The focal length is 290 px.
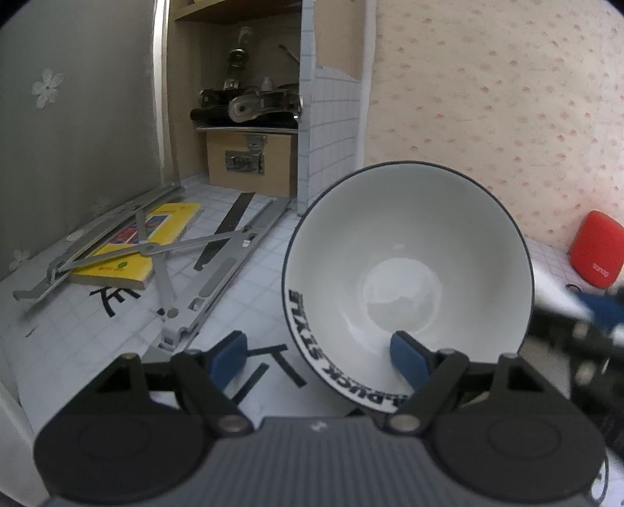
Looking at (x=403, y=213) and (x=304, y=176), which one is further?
(x=304, y=176)

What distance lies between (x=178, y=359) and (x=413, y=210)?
12.7cm

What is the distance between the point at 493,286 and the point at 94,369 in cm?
23.7

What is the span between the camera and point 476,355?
0.121 meters

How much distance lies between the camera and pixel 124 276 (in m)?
0.197

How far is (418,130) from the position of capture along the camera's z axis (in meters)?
0.330

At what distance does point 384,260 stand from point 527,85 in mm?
311

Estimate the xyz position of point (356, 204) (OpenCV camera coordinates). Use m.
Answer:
(0.019, -0.031, 0.136)

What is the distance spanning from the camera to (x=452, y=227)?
136mm

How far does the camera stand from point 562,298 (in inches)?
8.52

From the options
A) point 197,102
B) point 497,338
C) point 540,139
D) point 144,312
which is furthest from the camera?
point 197,102

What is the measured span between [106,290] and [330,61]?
30.4 centimetres

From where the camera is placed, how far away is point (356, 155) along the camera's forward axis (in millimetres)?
390

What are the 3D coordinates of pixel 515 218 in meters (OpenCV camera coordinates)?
(0.271, -0.069, 0.325)

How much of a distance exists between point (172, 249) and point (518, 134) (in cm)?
41.0

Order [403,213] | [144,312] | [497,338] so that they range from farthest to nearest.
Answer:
[144,312]
[403,213]
[497,338]

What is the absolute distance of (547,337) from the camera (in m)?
0.173

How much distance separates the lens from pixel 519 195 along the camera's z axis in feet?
1.007

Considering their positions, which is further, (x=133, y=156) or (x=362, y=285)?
(x=133, y=156)

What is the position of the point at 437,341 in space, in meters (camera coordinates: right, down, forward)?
(0.063, 0.039, 0.140)

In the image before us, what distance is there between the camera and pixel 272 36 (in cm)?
30.9

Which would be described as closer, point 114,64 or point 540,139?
point 114,64

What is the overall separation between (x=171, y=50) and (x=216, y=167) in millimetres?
195
